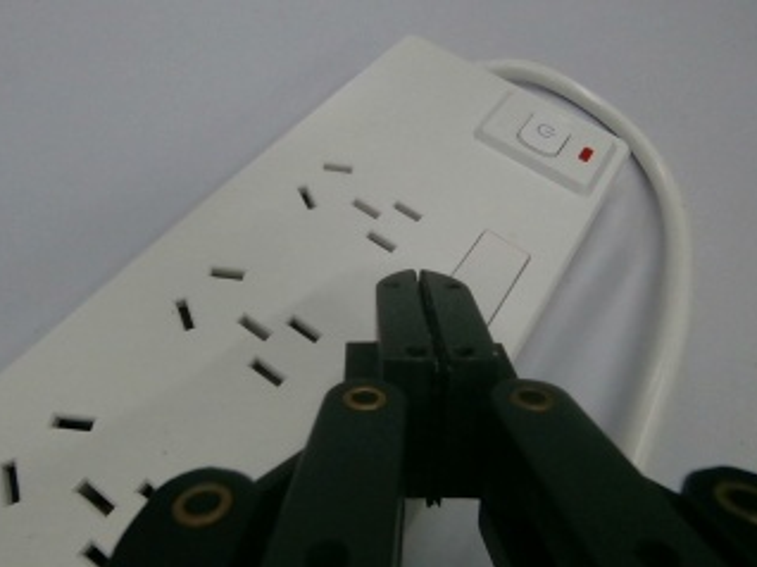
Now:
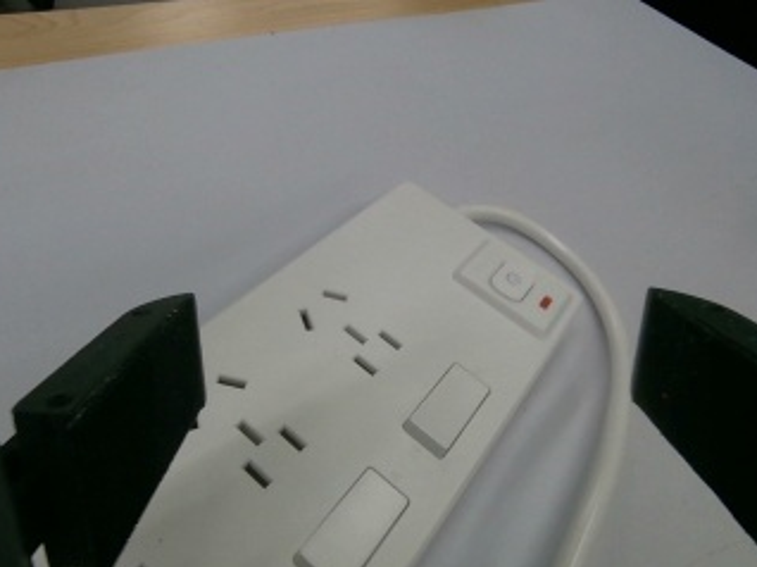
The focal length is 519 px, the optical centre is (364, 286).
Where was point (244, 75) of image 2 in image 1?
out of view
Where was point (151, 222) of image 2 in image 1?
[119, 117]
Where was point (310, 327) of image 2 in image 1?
[312, 205]
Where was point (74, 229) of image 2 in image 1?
[34, 134]
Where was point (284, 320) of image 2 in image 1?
[280, 201]
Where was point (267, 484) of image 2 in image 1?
[280, 382]
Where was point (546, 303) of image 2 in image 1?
[586, 155]
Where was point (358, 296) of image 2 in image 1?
[364, 167]
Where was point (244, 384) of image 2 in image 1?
[241, 275]
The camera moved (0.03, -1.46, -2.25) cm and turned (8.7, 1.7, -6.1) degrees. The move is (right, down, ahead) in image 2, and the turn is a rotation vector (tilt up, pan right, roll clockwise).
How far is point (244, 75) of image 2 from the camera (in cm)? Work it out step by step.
In image 1: out of view, so can't triangulate
Estimated depth ≈ 28.6 cm
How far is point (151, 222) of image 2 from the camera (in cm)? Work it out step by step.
In image 1: (119, 117)
Lens distortion: small
Without the rotation = (119, 117) rotated by (-8.7, -1.7, 6.1) degrees = (125, 174)
Parallax in y = 174 − 222 = -48 px
Pixels from centre = 174 − 286 = -112 px
Depth = (focal length × move down − pixels from centre × move ahead) ÷ parallax = (519 × (-1.46) − (-112) × (-2.25)) ÷ (-48) = (-757.74 − 252) ÷ (-48) = -1009.74 ÷ (-48) = 21.0 cm
